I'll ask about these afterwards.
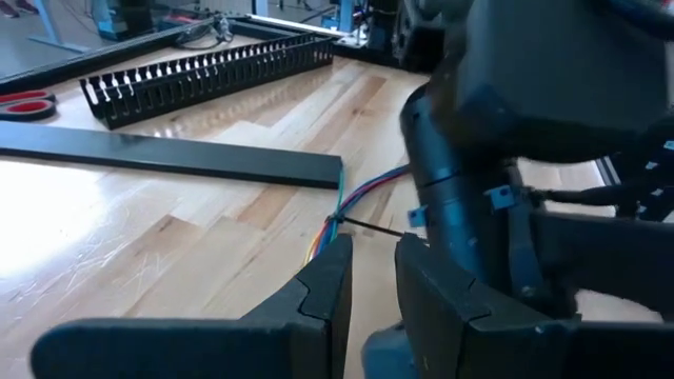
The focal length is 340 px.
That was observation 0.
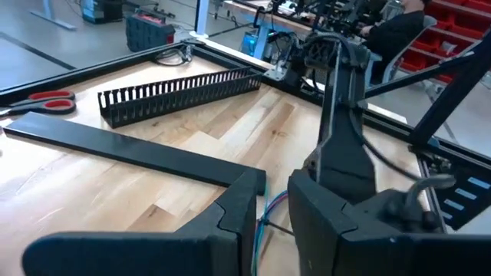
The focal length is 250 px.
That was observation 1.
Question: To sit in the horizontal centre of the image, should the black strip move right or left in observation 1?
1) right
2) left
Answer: 1

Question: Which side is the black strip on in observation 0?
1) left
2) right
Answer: 1

